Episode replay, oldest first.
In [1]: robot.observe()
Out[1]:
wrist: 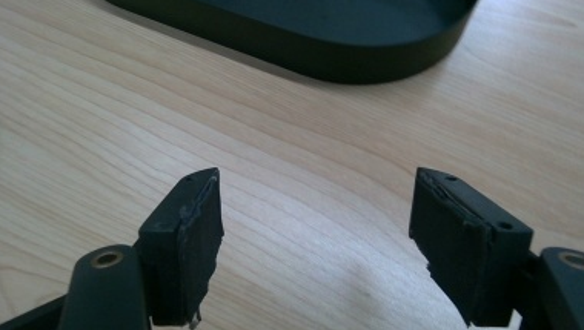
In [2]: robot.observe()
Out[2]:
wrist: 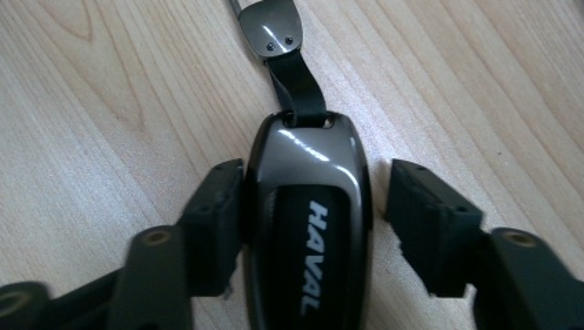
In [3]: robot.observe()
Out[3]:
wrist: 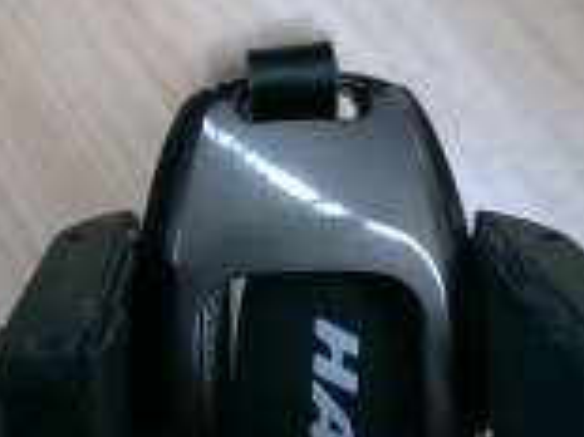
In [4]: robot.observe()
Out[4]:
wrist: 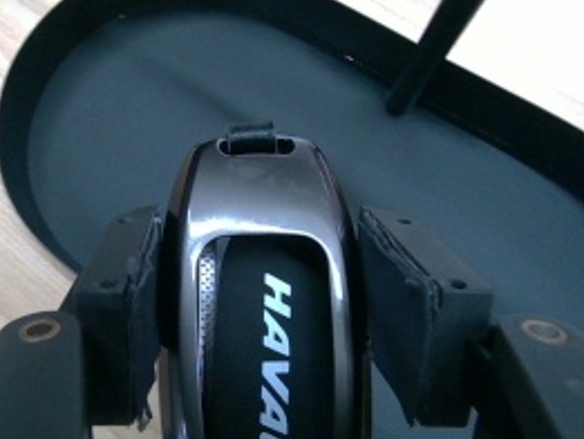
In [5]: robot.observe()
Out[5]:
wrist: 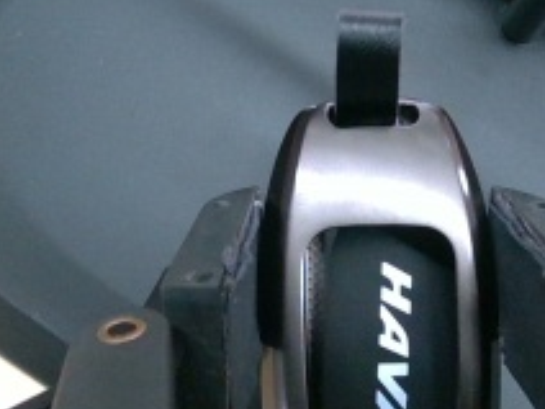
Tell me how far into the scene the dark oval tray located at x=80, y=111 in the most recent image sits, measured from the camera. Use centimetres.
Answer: 16
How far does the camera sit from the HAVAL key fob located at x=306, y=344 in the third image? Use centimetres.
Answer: 8
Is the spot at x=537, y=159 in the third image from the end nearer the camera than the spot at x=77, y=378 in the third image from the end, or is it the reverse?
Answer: spot at x=77, y=378 in the third image from the end
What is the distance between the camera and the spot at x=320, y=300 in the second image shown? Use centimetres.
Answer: 8
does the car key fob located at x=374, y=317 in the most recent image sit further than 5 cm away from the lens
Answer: yes
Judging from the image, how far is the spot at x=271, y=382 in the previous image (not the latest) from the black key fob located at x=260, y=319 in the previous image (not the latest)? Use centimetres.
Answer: 1
